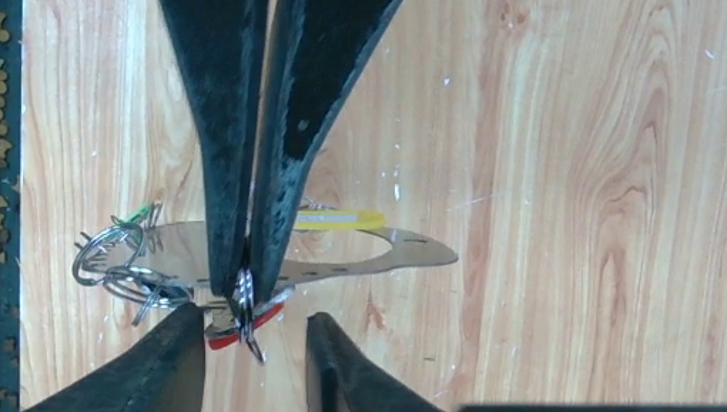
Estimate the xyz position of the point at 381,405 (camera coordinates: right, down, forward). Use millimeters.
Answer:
(2, 28, 84)

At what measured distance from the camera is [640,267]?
1.374 ft

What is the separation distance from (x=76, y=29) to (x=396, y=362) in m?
0.26

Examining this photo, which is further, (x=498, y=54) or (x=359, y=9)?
(x=498, y=54)

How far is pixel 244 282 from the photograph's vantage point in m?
0.12

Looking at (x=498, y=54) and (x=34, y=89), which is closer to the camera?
(x=34, y=89)

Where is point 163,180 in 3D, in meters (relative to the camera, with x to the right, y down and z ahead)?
(-0.111, -0.014, 0.329)

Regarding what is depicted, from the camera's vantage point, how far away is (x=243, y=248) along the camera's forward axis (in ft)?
0.37

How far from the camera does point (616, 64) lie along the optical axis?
40.3 cm

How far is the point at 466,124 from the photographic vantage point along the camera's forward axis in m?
0.38

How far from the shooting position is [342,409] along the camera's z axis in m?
0.08

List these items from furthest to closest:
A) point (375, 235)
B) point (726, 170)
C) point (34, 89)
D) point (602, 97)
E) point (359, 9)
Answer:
point (726, 170)
point (602, 97)
point (375, 235)
point (34, 89)
point (359, 9)

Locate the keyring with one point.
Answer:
(399, 250)

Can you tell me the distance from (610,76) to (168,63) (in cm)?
26.6

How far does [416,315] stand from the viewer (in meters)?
0.38

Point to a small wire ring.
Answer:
[245,295]

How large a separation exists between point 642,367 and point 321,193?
0.25 m

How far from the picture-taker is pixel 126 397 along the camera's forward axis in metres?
0.09
